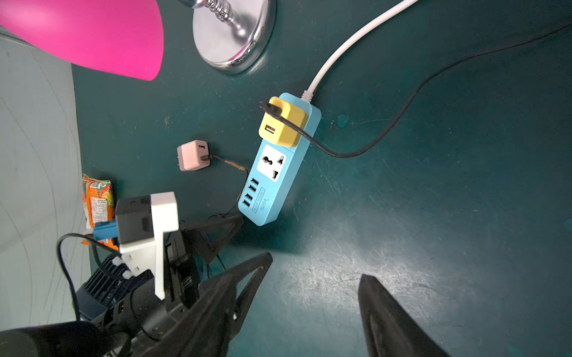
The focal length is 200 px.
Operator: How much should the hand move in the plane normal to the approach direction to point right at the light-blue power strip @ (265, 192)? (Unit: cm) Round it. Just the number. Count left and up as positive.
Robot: +3, -5
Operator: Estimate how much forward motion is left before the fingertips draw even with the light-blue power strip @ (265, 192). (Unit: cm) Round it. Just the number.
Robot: 16
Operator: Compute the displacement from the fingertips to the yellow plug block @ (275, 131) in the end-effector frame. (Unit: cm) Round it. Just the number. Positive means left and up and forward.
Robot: +2, +3, +14
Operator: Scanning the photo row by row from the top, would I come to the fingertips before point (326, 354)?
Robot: yes
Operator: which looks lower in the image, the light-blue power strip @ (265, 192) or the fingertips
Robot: the fingertips
